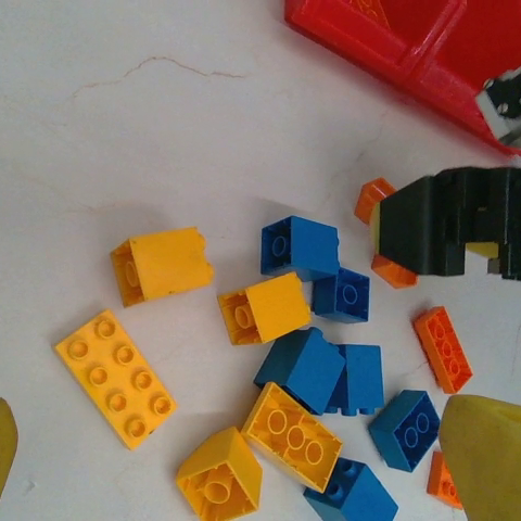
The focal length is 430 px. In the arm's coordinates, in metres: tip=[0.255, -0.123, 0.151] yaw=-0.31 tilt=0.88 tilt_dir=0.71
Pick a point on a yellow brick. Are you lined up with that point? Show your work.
Yellow brick: at (100, 353)
Going straight down, the gripper lands at: (76, 396)
Gap right in the image ≈ 0.008 m
Gap up in the image ≈ 0.020 m
Image right, in the arm's axes = (cos(yaw), sin(yaw)) = (cos(-0.31), sin(-0.31)) = (0.952, -0.305)
Image up, in the arm's axes = (-sin(yaw), cos(yaw)) = (0.305, 0.952)
Move = gap right × image right + gap up × image up = 0.008 × (0.952, -0.305) + 0.020 × (0.305, 0.952) = (0.014, 0.017) m
Goal = tip + move = (0.255, -0.123) + (0.014, 0.017) = (0.269, -0.106) m
Distance to move = √(0.014² + 0.017²) = 0.022 m
Lined up (within 0.02 m)? 0.022 ≥ 0.02, so no
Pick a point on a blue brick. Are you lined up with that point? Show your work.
Blue brick: at (304, 364)
Going straight down, the gripper lands at: (76, 396)
Gap right in the image ≈ 0.118 m
Gap up in the image ≈ 0.016 m
Image right, in the arm's axes = (cos(yaw), sin(yaw)) = (cos(-0.31), sin(-0.31)) = (0.952, -0.305)
Image up, in the arm's axes = (-sin(yaw), cos(yaw)) = (0.305, 0.952)
Move = gap right × image right + gap up × image up = 0.118 × (0.952, -0.305) + 0.016 × (0.305, 0.952) = (0.117, -0.021) m
Goal = tip + move = (0.255, -0.123) + (0.117, -0.021) = (0.372, -0.144) m
Distance to move = √(0.117² + (-0.021)²) = 0.119 m
Lined up (within 0.02 m)? 0.119 ≥ 0.02, so no
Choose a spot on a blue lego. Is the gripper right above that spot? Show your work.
Blue lego: at (404, 431)
Going straight down, the gripper lands at: (76, 396)
Gap right in the image ≈ 0.215 m
Gap up in the image ≈ -0.028 m
Image right, in the arm's axes = (cos(yaw), sin(yaw)) = (cos(-0.31), sin(-0.31)) = (0.952, -0.305)
Image up, in the arm's axes = (-sin(yaw), cos(yaw)) = (0.305, 0.952)
Move = gap right × image right + gap up × image up = 0.215 × (0.952, -0.305) + (-0.028) × (0.305, 0.952) = (0.196, -0.092) m
Goal = tip + move = (0.255, -0.123) + (0.196, -0.092) = (0.451, -0.215) m
Distance to move = √(0.196² + (-0.092)²) = 0.217 m
Lined up (within 0.02 m)? 0.217 ≥ 0.02, so no
